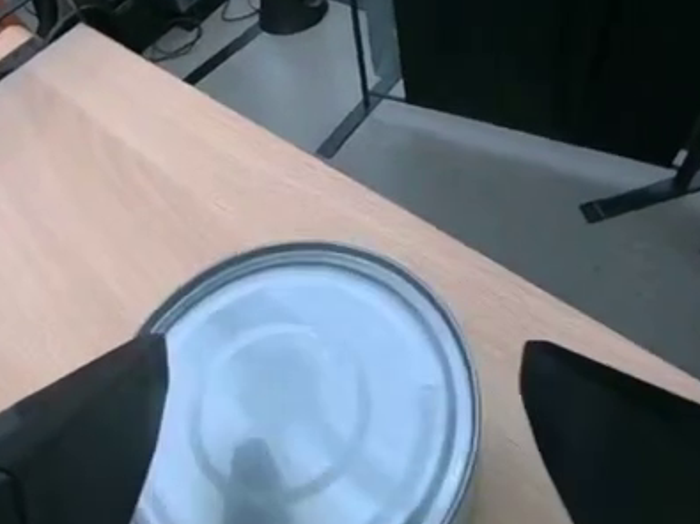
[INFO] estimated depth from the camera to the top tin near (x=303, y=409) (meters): 0.13
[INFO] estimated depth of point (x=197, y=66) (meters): 2.08
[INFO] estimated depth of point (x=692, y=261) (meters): 1.22
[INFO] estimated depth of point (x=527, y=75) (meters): 1.29
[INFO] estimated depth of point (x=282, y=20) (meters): 2.10
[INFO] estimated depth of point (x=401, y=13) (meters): 1.35
